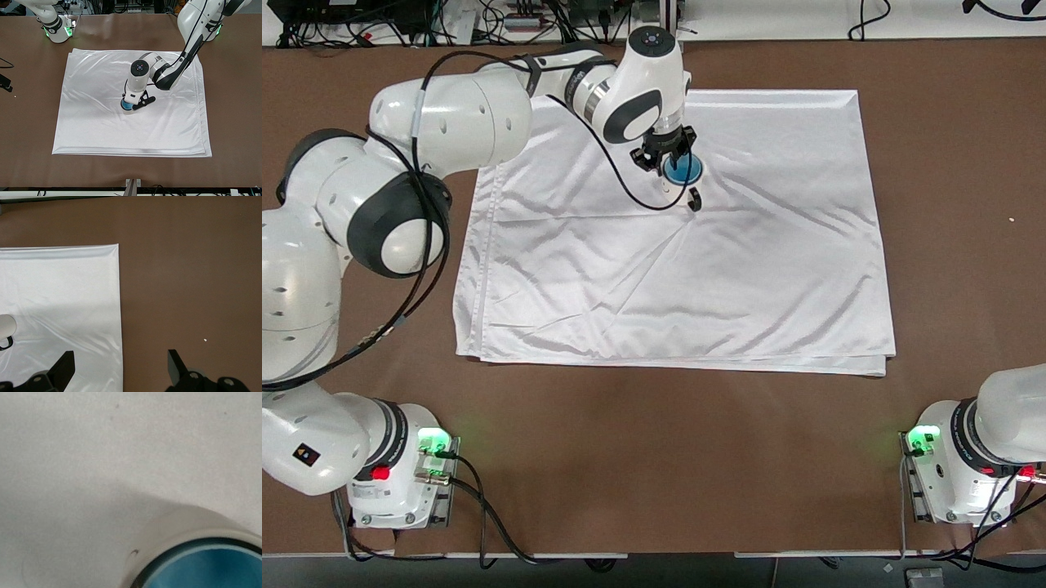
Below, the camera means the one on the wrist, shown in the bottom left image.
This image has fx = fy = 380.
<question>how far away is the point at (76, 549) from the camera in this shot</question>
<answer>249 mm</answer>
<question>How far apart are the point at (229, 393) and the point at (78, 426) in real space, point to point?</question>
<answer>98 mm</answer>
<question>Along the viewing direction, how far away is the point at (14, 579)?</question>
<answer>252 mm</answer>
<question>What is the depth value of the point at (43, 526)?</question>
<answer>248 mm</answer>
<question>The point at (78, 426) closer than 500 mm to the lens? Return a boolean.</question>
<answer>true</answer>
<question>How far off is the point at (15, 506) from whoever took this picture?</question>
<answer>247 mm</answer>
